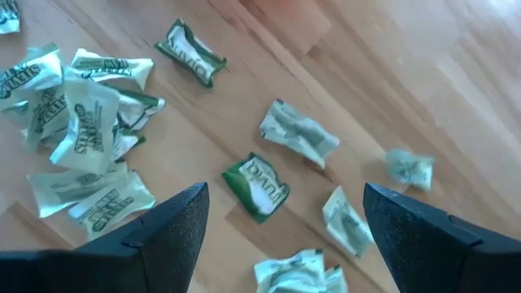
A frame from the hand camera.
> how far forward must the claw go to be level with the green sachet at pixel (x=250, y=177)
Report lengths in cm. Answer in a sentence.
Along the tool axis, the green sachet at pixel (x=250, y=177) sits beyond the tool tip by 8.9 cm.
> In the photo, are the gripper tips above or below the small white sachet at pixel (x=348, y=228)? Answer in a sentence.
The gripper tips appear above the small white sachet at pixel (x=348, y=228) in the photo.
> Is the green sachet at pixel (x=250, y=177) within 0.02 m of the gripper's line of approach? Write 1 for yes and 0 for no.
0
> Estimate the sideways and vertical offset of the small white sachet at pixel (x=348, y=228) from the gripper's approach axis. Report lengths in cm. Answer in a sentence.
Aligning the claw with the small white sachet at pixel (x=348, y=228) in the end effector's frame takes 5.8 cm to the right and 8.2 cm down.
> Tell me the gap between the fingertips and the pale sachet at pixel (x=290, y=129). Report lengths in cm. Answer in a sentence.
The separation between the fingertips and the pale sachet at pixel (x=290, y=129) measures 10.7 cm.
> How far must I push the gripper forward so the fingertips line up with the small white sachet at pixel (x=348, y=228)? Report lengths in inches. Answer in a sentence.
In the gripper's forward direction, the gap from the tips to the small white sachet at pixel (x=348, y=228) measures 3.3 in.
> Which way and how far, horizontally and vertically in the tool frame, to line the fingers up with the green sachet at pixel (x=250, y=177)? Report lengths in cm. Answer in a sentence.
The in-plane displacement from the gripper axis to the green sachet at pixel (x=250, y=177) amounts to 2.2 cm to the left and 3.8 cm down.
